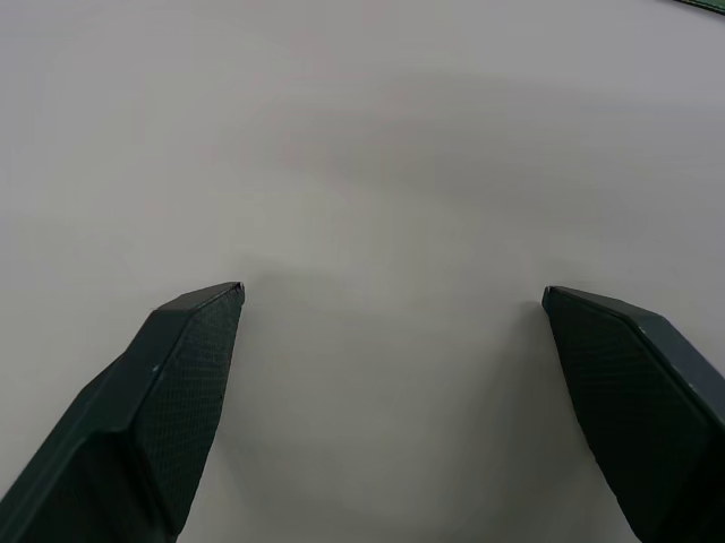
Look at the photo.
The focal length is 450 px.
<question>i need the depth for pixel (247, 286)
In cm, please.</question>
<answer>About 10.5 centimetres</answer>
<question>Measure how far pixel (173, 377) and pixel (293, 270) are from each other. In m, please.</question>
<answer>About 0.046 metres</answer>
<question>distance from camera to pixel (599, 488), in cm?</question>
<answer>About 8.2 centimetres</answer>
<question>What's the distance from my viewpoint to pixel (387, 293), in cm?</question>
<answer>About 10.1 centimetres</answer>
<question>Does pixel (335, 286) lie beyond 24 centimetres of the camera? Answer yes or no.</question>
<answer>No</answer>
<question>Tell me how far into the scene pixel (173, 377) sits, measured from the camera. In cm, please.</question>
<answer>About 6.4 centimetres</answer>
